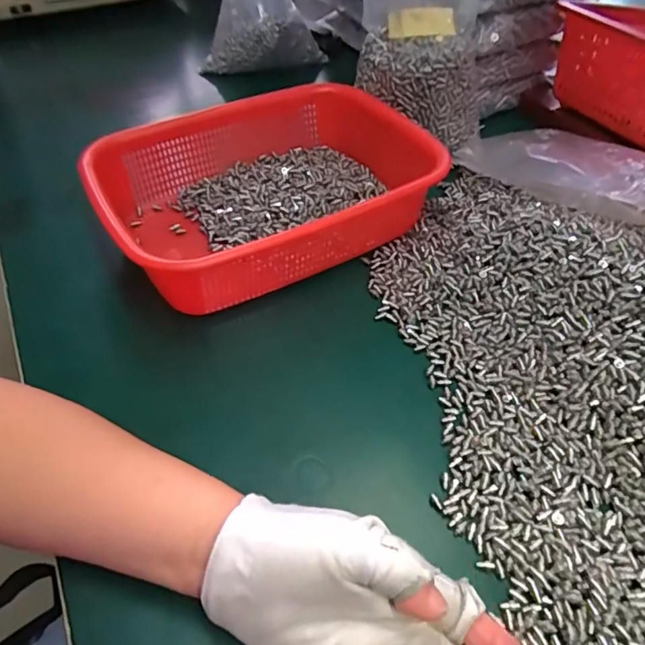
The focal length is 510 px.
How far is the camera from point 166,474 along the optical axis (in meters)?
0.26

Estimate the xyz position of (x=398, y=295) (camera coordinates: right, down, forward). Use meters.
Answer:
(0.062, -0.022, 0.418)

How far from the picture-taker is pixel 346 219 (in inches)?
15.24

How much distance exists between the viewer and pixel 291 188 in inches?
19.51

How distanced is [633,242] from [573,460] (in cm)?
17.7

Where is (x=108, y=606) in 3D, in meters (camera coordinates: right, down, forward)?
(-0.113, 0.150, 0.269)

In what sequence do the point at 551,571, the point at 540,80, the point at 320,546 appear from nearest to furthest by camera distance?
the point at 320,546
the point at 551,571
the point at 540,80

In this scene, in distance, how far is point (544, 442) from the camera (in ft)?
1.08

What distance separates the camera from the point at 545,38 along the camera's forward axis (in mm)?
610

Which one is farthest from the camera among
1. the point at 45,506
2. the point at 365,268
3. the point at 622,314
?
the point at 365,268

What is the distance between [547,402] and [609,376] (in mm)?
42

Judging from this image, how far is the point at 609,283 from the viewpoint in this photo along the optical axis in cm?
36.9

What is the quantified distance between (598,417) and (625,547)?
0.08 metres

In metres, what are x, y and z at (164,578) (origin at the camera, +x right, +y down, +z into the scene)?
(-0.076, 0.123, 0.246)

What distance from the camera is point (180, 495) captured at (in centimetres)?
25.1

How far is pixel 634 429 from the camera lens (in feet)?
1.04

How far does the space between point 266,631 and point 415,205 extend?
32.8 cm

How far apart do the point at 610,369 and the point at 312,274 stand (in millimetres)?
232

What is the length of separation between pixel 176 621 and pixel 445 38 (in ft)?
1.74

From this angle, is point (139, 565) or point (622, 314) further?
point (622, 314)

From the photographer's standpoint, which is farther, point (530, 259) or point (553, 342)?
point (530, 259)

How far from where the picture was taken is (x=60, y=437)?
0.900ft
